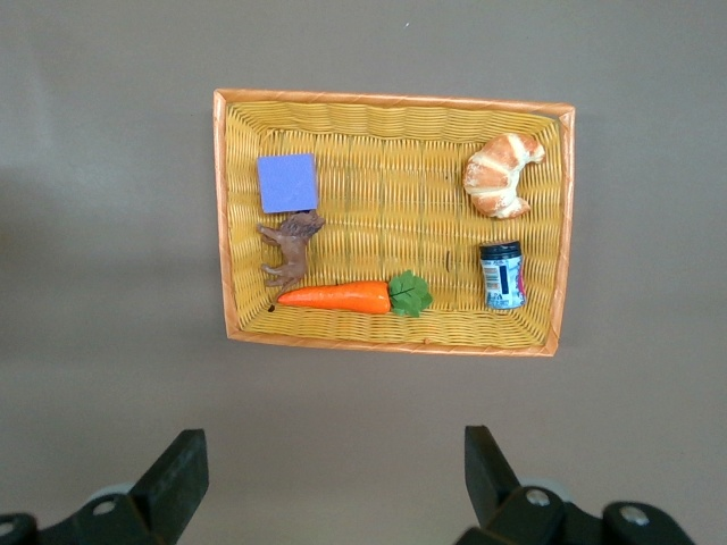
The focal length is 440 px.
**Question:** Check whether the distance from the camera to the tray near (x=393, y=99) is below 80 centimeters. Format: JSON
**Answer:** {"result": true}

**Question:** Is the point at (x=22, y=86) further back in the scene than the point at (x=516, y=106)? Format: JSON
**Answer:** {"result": true}

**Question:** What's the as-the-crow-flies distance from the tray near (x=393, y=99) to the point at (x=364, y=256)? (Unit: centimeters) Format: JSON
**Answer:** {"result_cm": 19.1}

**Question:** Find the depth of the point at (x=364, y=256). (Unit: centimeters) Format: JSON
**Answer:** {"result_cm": 55.9}

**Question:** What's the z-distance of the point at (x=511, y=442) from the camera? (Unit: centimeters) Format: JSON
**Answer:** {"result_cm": 59.4}

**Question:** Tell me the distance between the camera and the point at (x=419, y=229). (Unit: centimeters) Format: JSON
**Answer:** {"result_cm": 55.1}

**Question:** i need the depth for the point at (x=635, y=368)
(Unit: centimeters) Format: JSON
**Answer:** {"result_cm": 57.3}

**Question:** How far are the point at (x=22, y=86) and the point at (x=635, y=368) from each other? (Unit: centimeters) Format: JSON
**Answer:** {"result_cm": 85.8}

